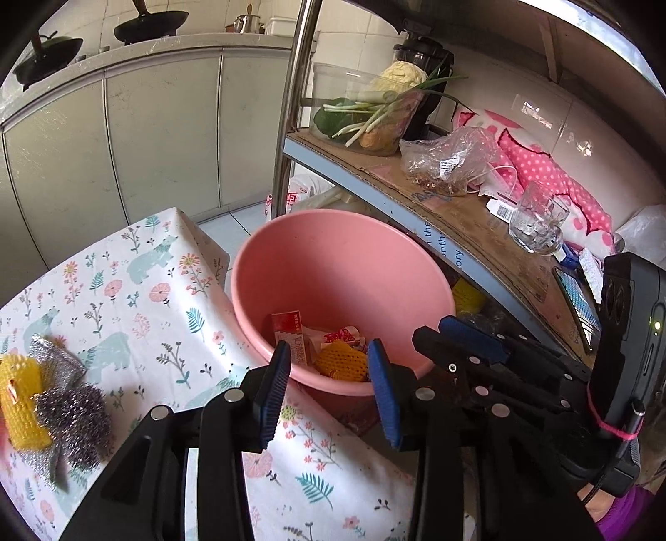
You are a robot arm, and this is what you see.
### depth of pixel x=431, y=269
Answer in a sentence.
From the lens, pixel x=431, y=269 is about 28.1 cm away.

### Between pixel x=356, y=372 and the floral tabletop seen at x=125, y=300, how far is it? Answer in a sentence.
Taking depth into account, the floral tabletop seen at x=125, y=300 and pixel x=356, y=372 are 29.6 cm apart.

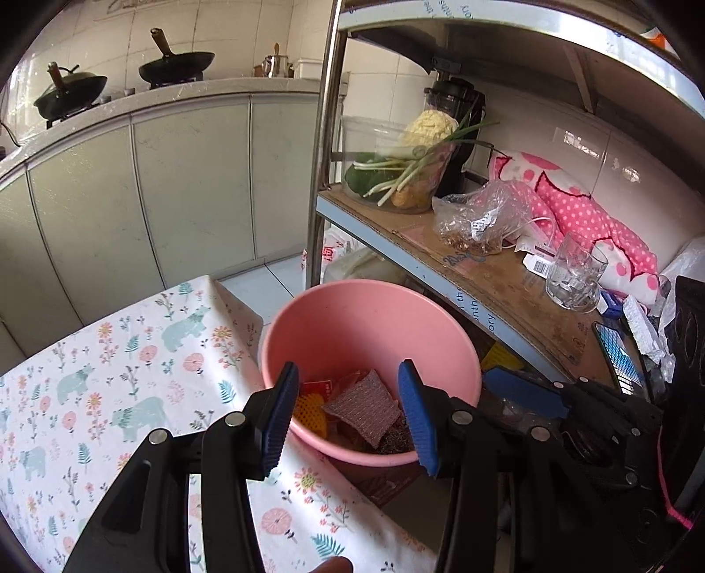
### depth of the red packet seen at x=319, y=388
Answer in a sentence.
From the lens, the red packet seen at x=319, y=388 is about 37.3 cm away.

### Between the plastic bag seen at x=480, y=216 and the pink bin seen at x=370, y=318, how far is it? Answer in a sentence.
Taking depth into account, the pink bin seen at x=370, y=318 and the plastic bag seen at x=480, y=216 are 20.4 cm apart.

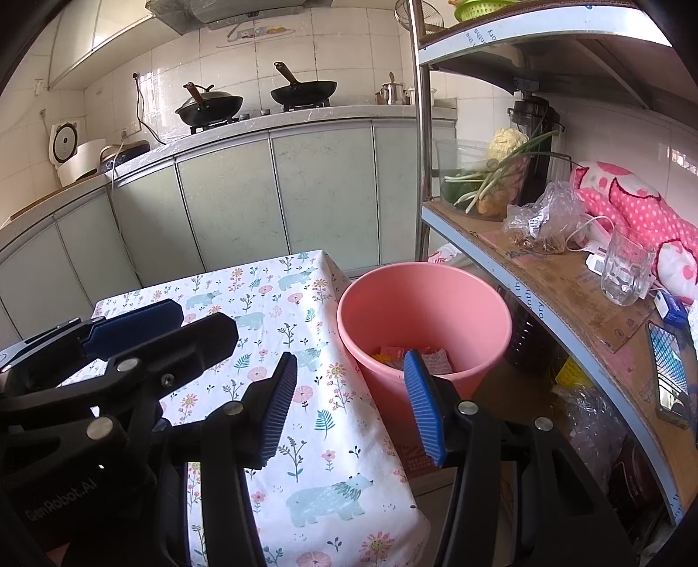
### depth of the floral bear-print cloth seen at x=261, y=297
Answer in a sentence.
From the lens, the floral bear-print cloth seen at x=261, y=297 is about 39.0 cm away.

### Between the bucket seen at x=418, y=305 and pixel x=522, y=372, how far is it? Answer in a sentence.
Taking depth into account, pixel x=522, y=372 and the bucket seen at x=418, y=305 are 44.2 cm apart.

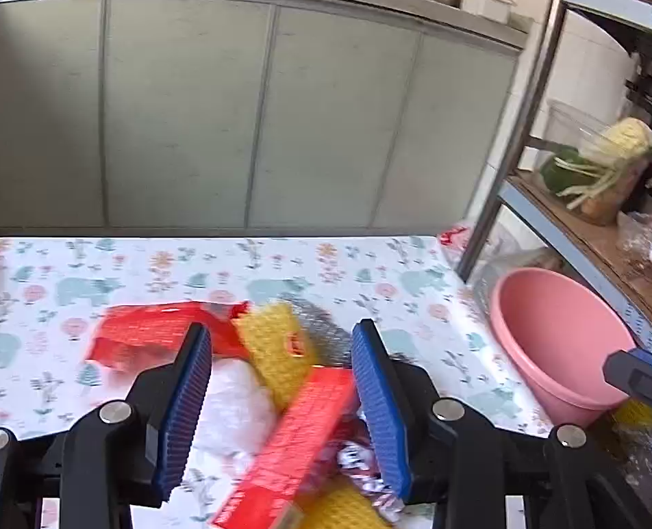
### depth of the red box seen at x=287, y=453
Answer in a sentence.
From the lens, the red box seen at x=287, y=453 is about 23.8 cm away.

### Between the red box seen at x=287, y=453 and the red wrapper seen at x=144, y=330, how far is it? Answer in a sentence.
Taking depth into account, the red wrapper seen at x=144, y=330 and the red box seen at x=287, y=453 are 12.4 cm apart.

